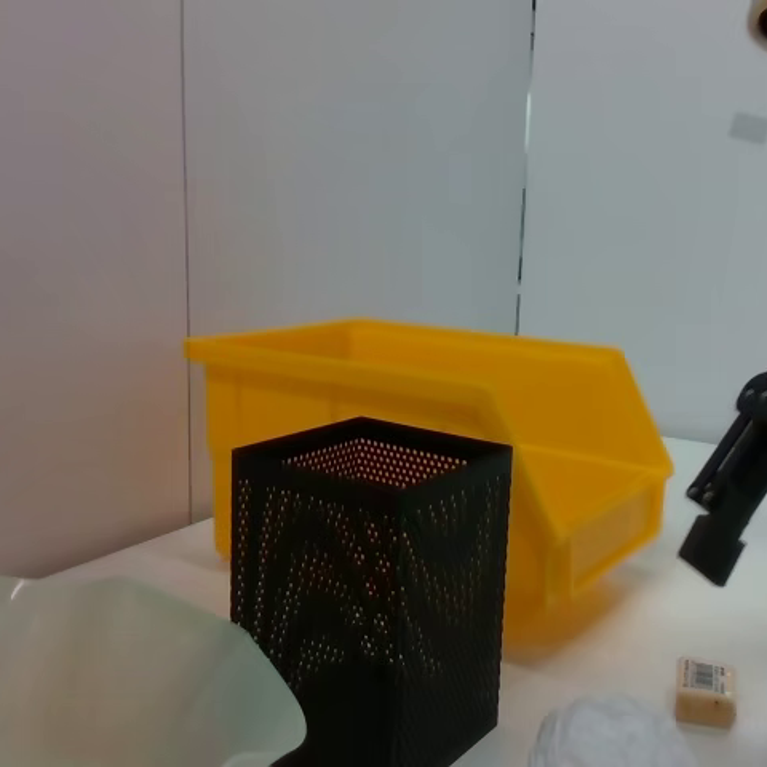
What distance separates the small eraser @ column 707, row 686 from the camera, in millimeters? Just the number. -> 384
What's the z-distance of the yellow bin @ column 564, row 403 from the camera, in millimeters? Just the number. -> 535
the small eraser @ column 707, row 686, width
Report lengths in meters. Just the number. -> 0.023
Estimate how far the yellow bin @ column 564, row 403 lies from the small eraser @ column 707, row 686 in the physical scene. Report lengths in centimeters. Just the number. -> 19.0
